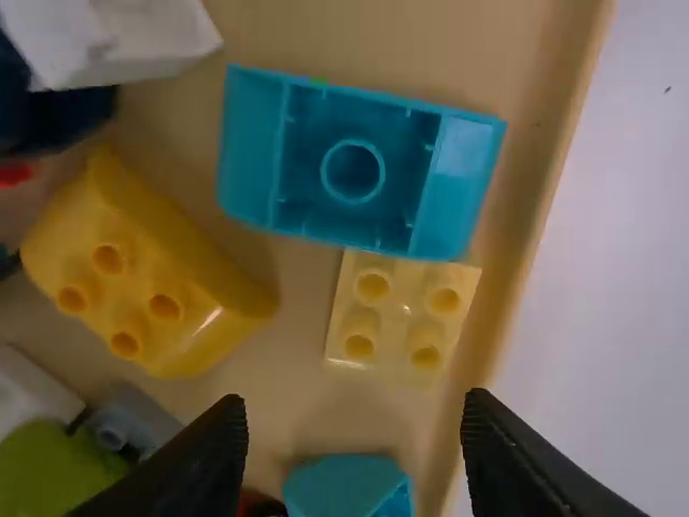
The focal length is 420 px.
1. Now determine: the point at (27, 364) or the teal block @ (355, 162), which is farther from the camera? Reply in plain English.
That's the point at (27, 364).
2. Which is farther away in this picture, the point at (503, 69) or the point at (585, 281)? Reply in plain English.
The more distant is the point at (585, 281).
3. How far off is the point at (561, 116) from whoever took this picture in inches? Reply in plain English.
Estimated at 4.0 inches.
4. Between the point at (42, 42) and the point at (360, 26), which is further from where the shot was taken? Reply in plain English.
The point at (360, 26).
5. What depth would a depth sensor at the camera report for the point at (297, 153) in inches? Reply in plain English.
It's about 3.6 inches away.
